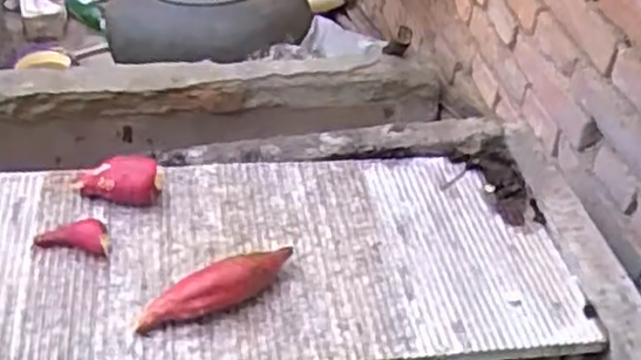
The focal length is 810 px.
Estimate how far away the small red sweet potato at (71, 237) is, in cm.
80.7
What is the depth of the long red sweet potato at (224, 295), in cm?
75.8
